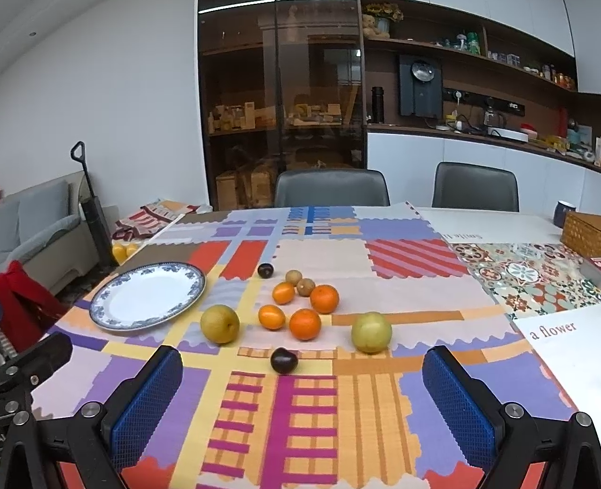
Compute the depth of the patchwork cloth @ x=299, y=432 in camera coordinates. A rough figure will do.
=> 0.23 m.
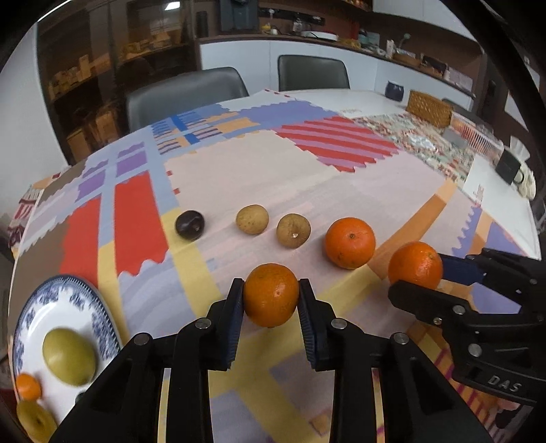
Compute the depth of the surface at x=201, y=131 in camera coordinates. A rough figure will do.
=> 0.35 m.
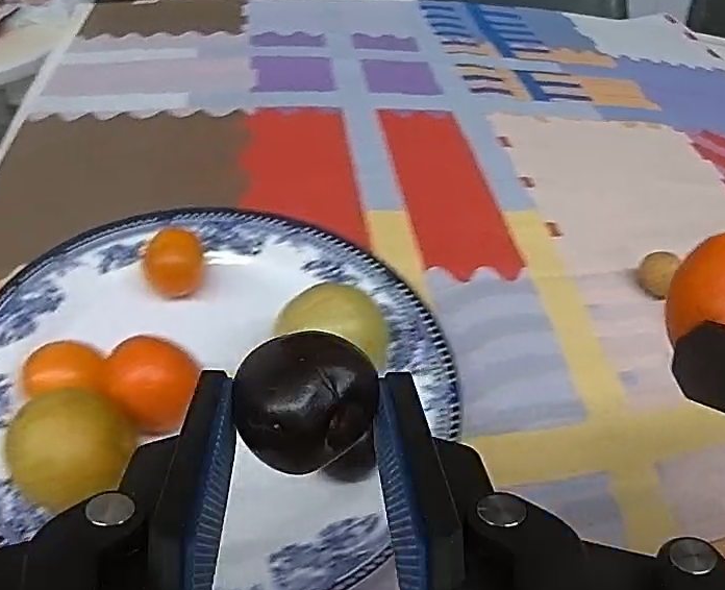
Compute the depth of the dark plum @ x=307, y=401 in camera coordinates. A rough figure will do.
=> 0.11 m.
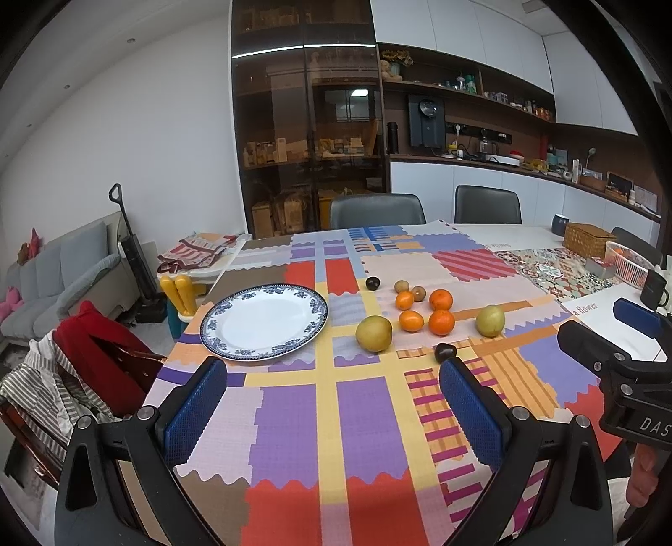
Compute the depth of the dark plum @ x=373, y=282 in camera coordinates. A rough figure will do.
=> 0.48 m.
